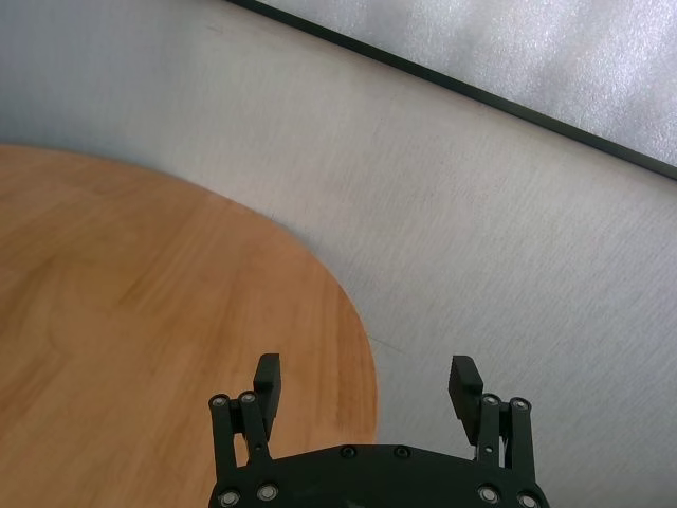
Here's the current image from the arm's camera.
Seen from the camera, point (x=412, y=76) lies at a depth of 47.1 cm.
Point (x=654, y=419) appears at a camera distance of 55.7 cm.
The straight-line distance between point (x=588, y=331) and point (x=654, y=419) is 16.2 cm.
